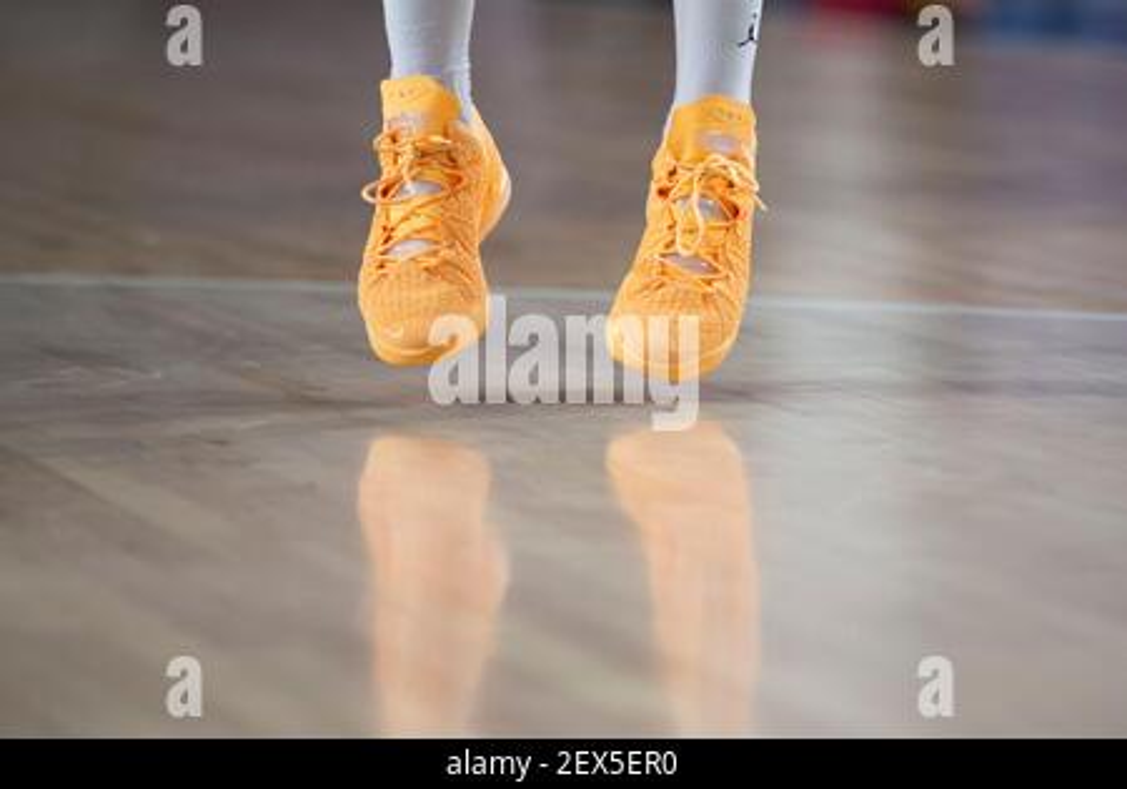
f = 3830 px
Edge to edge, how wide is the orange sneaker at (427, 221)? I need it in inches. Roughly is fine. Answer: 4
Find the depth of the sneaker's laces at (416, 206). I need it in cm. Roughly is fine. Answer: 328
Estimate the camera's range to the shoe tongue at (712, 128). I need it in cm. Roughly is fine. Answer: 329
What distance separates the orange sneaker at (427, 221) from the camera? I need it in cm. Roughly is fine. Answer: 328
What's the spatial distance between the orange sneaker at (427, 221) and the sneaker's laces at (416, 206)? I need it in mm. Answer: 17
